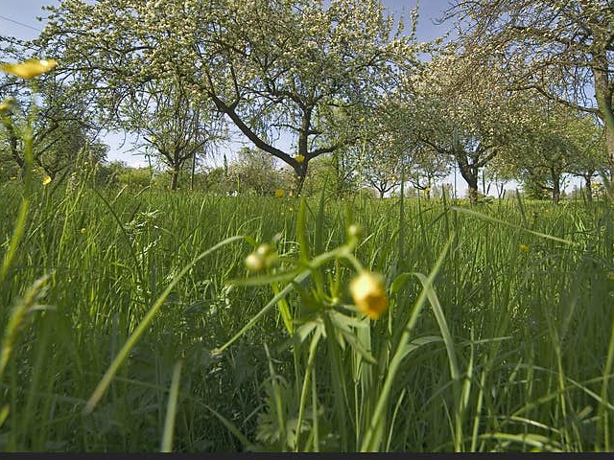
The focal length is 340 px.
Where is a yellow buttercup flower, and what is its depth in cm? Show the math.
Location: (29, 67)
Endpoints: (0, 69), (57, 64)
Size in the image = √((57 − 0)² + (69 − 64)²) = 57 px
Real size ≈ 2.4 cm
Distance from the camera = focal length × real size ÷ size in the image = 340 × 2.4 ÷ 57 = 14.3 cm
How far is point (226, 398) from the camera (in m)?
0.160
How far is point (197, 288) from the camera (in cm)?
18.9
